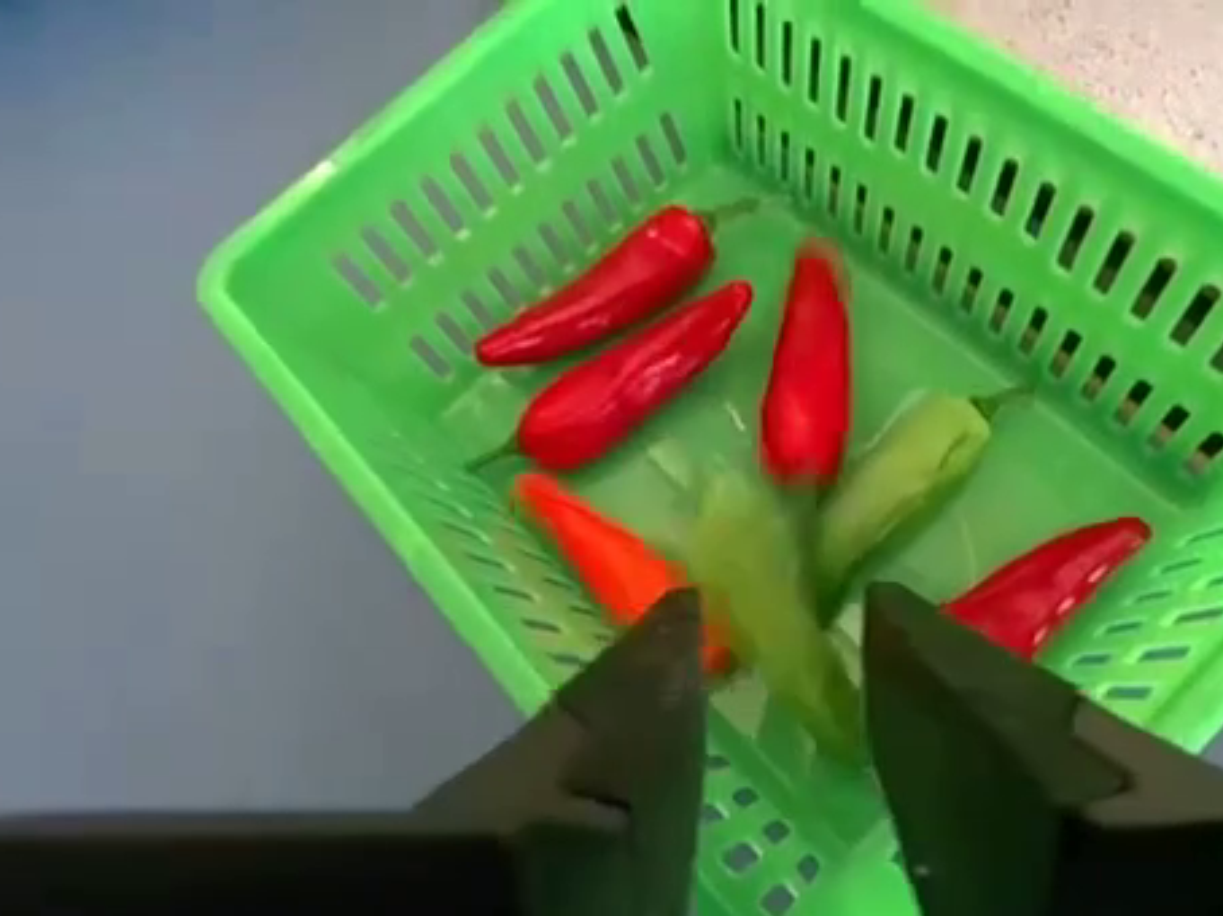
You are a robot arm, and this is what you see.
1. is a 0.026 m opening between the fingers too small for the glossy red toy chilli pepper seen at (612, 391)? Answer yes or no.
no
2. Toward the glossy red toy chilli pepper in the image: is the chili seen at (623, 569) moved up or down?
up
